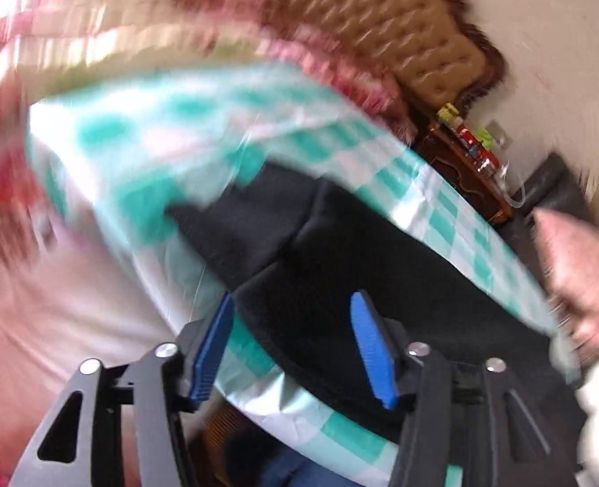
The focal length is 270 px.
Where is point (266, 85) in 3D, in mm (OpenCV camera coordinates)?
(-61, -289, 445)

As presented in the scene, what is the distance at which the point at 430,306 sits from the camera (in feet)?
0.886

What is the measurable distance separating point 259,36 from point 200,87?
0.610 m

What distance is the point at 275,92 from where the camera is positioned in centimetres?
44.4

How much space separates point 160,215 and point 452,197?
57.6 cm

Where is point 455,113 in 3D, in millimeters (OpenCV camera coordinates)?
(827, -667, 1159)

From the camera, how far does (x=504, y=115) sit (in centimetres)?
111.5

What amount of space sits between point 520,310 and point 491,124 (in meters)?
1.293

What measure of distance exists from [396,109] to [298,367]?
46.37 inches

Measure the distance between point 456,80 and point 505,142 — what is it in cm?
46.5

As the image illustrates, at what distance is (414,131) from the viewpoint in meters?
1.172

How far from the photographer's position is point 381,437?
6.67 inches

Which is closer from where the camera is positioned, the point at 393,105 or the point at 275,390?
the point at 275,390

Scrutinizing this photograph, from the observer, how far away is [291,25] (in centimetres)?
103.2

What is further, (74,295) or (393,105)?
(393,105)

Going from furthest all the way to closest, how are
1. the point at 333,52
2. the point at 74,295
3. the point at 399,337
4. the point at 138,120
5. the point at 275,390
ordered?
the point at 333,52
the point at 138,120
the point at 74,295
the point at 275,390
the point at 399,337

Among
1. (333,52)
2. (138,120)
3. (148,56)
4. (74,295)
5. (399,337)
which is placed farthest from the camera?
(333,52)

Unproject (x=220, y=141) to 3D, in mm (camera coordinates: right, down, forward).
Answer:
(-92, -117, 295)

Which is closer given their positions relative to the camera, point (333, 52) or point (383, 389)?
point (383, 389)

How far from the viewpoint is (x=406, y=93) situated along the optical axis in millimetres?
1290

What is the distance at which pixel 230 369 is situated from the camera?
0.175 metres

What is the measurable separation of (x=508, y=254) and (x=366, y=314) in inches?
27.12

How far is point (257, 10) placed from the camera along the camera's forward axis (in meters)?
1.009
